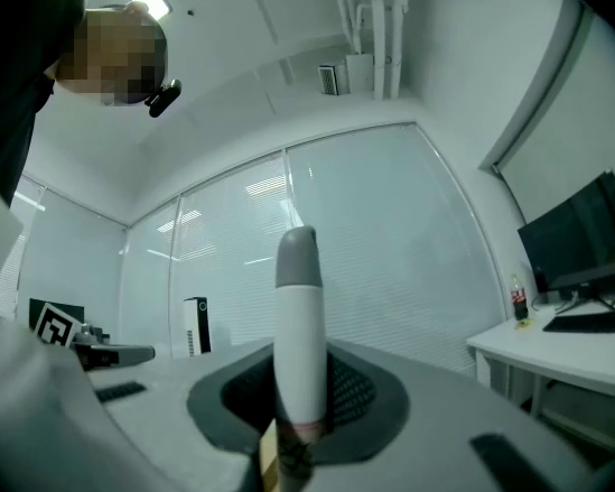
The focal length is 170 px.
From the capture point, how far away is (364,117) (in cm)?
119.2

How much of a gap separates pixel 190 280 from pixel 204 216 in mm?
523

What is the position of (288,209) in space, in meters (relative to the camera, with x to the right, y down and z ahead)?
(-0.125, -0.243, 1.096)

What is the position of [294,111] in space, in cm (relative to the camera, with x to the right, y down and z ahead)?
(-13.3, -130.9, 141.8)

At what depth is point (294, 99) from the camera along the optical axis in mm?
1504

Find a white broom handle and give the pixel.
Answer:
(298, 316)

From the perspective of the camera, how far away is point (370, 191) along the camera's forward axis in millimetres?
997

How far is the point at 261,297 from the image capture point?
96.2 cm

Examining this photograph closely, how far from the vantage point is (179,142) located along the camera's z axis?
182.2 centimetres

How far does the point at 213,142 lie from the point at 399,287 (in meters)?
2.179

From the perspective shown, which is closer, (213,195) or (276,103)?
(213,195)

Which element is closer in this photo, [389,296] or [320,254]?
[389,296]

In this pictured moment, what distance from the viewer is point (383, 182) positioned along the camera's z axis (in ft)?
3.254

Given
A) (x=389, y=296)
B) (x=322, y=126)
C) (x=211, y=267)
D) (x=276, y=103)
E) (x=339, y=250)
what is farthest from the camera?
(x=276, y=103)

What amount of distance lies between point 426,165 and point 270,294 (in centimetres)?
131.4

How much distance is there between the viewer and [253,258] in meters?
1.049

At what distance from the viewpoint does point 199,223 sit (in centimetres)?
126.1

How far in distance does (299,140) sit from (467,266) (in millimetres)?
1440
